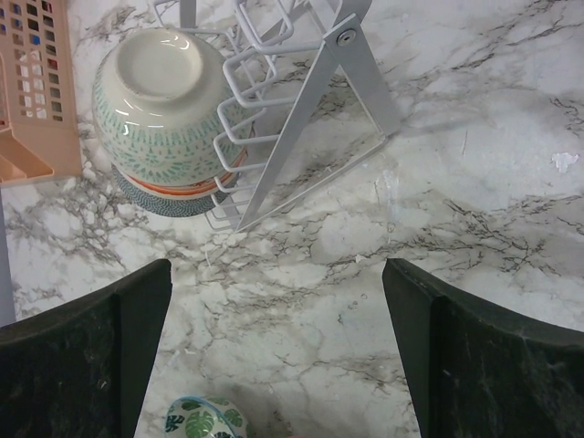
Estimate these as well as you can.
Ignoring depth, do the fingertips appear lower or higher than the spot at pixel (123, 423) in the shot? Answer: higher
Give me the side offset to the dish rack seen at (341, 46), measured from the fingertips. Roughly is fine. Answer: 3 centimeters right
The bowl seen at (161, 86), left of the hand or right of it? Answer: left
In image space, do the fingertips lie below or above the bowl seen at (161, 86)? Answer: below
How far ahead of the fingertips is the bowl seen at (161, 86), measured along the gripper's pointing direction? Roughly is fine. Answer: around 12 centimeters
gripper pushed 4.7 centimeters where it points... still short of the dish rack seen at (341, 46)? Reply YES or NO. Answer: YES
